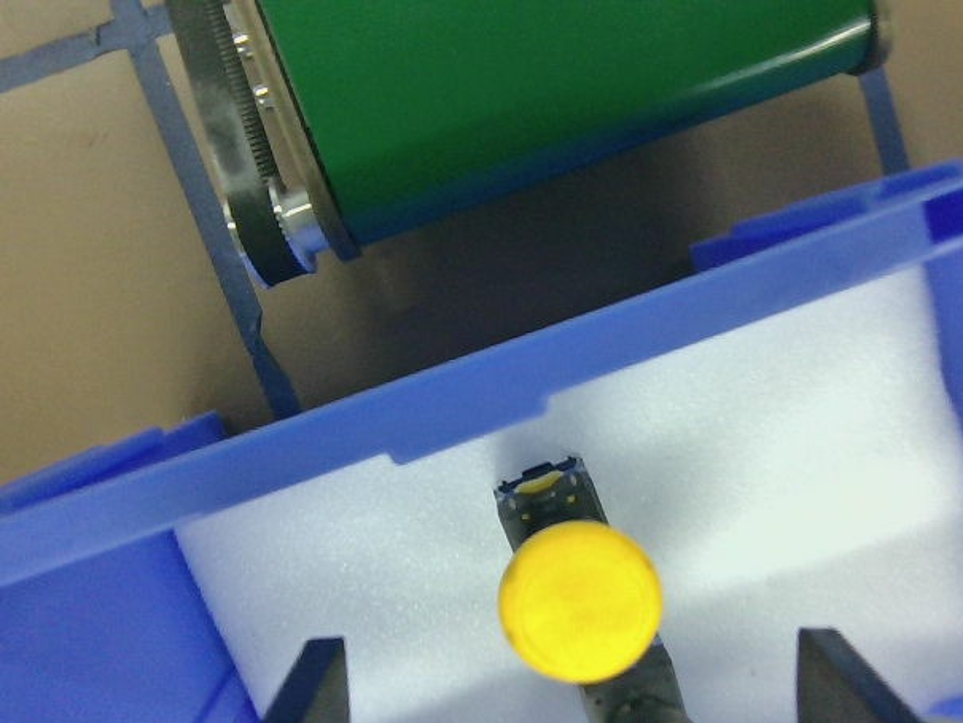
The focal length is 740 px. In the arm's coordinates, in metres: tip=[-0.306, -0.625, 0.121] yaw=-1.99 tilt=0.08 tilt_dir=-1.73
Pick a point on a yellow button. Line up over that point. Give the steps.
Yellow button: pixel (580, 596)
Where the gripper would land: (563, 638)
Offset right in the picture: about 0.004 m
Offset up in the picture: about 0.010 m
Picture right, in the arm's axes = (cos(yaw), sin(yaw)) = (cos(-1.99), sin(-1.99)) = (-0.407, -0.913)
Picture up, in the arm's axes = (-sin(yaw), cos(yaw)) = (0.913, -0.407)
Move = offset right * picture right + offset up * picture up = 0.004 * (-0.407, -0.913) + 0.010 * (0.913, -0.407) = (0.008, -0.008) m
New position = tip + move = (-0.306, -0.625) + (0.008, -0.008) = (-0.298, -0.633) m
Length of the move = sqrt(0.008^2 + (-0.008)^2) = 0.011 m
Lined up before the move (within 0.02 m)? 0.011 < 0.02, so yes
